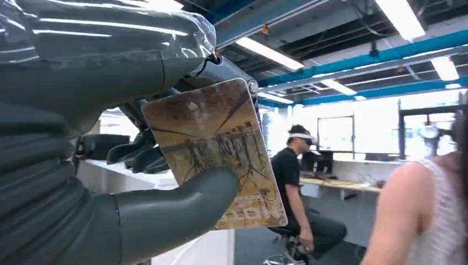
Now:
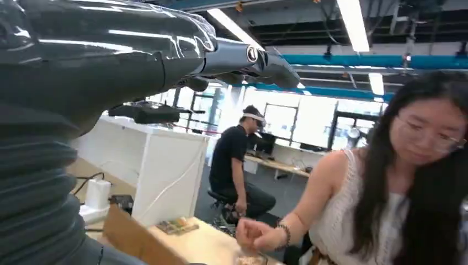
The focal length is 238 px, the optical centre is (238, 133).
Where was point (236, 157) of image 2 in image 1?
[290, 183]
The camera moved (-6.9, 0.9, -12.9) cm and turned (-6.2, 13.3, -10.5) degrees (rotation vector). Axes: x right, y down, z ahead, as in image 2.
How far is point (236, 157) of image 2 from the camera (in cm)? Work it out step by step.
Match in image 1: (290, 183)
Lens distortion: small
Without the rotation = (290, 183) rotated by (6.2, -13.3, 10.5) degrees = (227, 159)
Parallax in x = 227 - 236 = -9 px, too small to triangulate
Estimated depth ~ 193.7 cm
